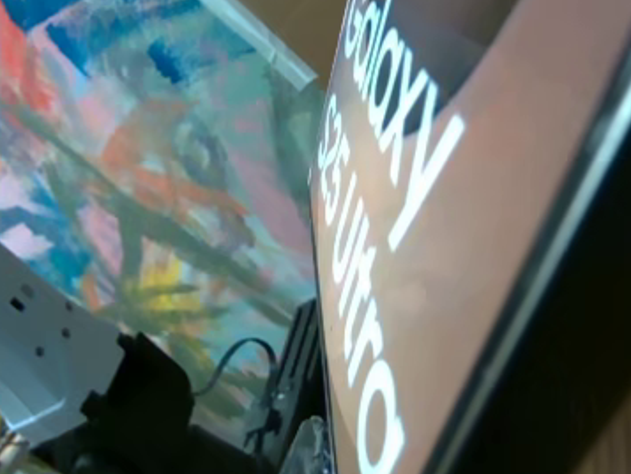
the point at 287,354 distance from lens: 50.9 centimeters
closest between the point at 225,458 and the point at 250,374: the point at 225,458
camera-to-point at 303,276 distance: 110.7 centimeters
the point at 142,248 range from camera: 118.0 centimeters
the point at 64,262 z-depth: 128.0 centimeters
depth of the point at 253,368: 135.5 centimeters
